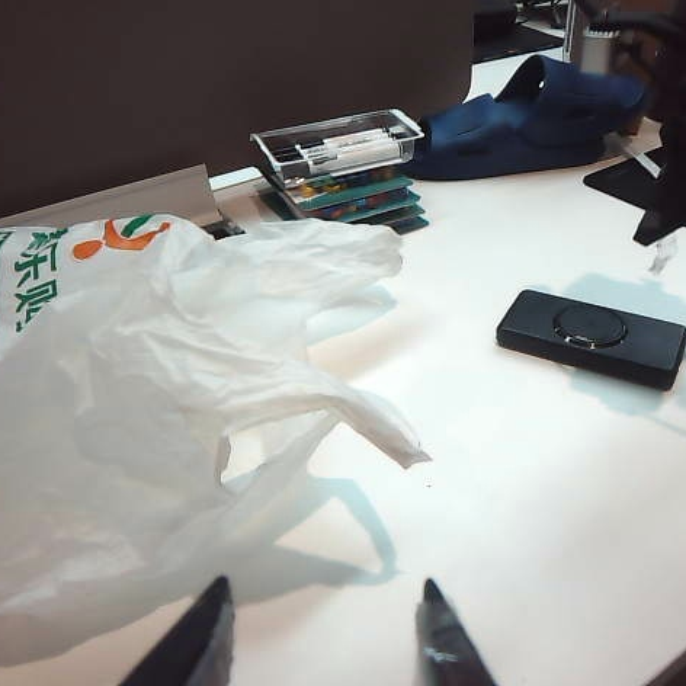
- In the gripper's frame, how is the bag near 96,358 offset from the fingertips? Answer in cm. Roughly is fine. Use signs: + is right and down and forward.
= (-13, 8, 20)
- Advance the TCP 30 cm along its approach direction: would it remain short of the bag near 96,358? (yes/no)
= No.
